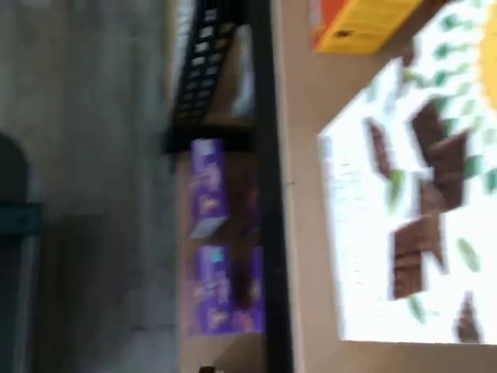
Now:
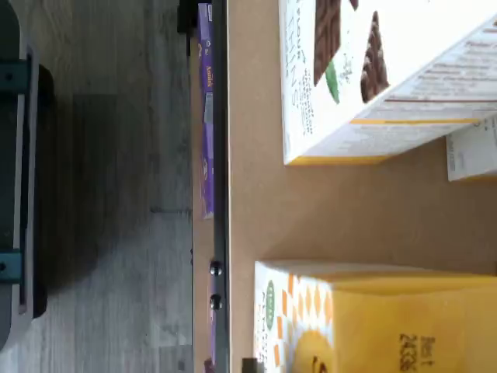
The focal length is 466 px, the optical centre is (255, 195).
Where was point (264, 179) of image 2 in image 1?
[327, 355]
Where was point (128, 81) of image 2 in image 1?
[113, 200]
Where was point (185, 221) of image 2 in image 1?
[167, 337]
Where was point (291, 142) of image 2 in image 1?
[354, 328]
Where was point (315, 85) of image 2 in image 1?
[391, 301]
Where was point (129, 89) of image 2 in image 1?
[114, 208]
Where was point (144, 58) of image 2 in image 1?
[129, 179]
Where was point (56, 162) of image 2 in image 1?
[38, 283]
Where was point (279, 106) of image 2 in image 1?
[333, 289]
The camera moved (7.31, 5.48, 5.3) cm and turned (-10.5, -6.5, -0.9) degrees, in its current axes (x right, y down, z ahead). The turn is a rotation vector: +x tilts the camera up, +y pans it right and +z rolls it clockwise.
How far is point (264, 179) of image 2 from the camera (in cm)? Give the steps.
Match in image 1: (327, 355)
Lens distortion: small
Without the rotation = (327, 355) rotated by (10.5, 6.5, 0.9) degrees = (376, 268)
Parallax in x = 376 - 264 = 112 px
Pixels from centre = 376 - 255 = 121 px
Depth = (focal length × move right - pixels from centre × move ahead) / parallax = (466 × 7.31 - 121 × 5.3) / 112 = (3406.46 - 641.3) / 112 = 2765.16 / 112 = 24.7 cm
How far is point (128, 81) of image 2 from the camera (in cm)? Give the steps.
Match in image 1: (113, 200)
Lens distortion: small
Without the rotation = (113, 200) rotated by (10.5, 6.5, 0.9) degrees = (168, 113)
Parallax in x = 168 - 128 = 40 px
Pixels from centre = 168 - 255 = -87 px
Depth = (focal length × move right - pixels from centre × move ahead) / parallax = (466 × 7.31 - (-87) × 5.3) / 40 = (3406.46 - (-461.1)) / 40 = 3867.56 / 40 = 96.7 cm
